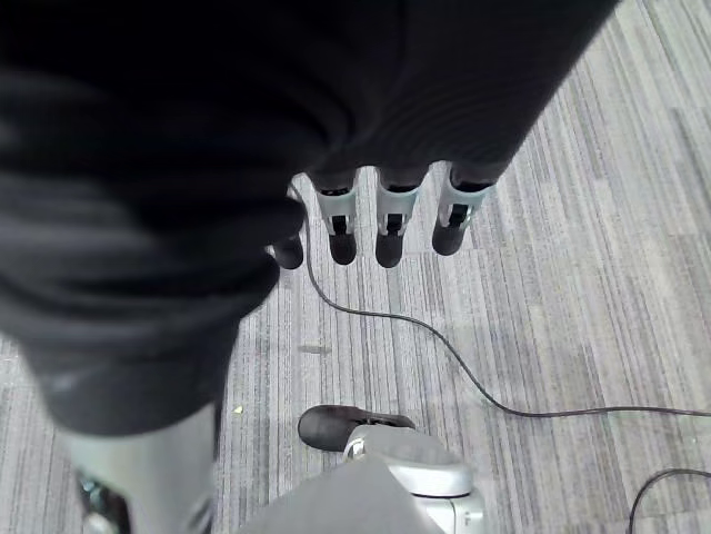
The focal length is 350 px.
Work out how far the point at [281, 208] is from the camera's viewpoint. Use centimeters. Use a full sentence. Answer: The estimated depth of the point at [281, 208] from the camera is 6.7 cm.
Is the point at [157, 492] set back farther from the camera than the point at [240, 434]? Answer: no
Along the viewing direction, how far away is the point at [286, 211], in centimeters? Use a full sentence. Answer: Along the camera's viewing axis, the point at [286, 211] is 6.9 cm out.
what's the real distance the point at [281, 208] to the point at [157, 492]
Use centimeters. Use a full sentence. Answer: The point at [157, 492] lies at a distance from the point at [281, 208] of about 6.6 cm.
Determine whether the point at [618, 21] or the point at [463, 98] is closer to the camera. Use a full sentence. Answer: Of the two, the point at [618, 21] and the point at [463, 98], the one nearest the camera is the point at [463, 98].
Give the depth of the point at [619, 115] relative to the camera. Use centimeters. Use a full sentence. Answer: From the lens, the point at [619, 115] is about 76.0 cm away.
